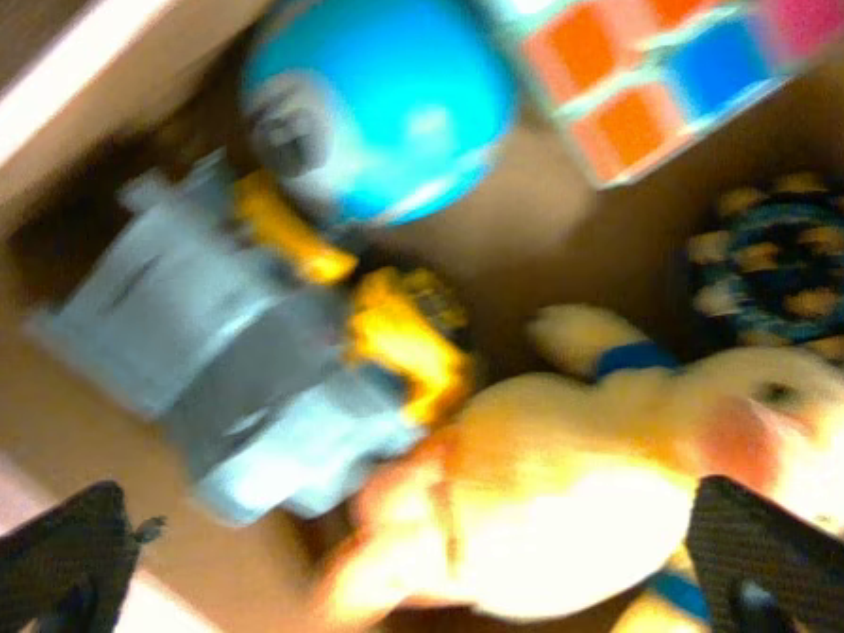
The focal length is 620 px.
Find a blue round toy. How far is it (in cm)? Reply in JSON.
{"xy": [380, 85], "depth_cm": 12.1}
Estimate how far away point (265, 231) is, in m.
0.149
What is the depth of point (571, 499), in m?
0.141
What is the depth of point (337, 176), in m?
0.129
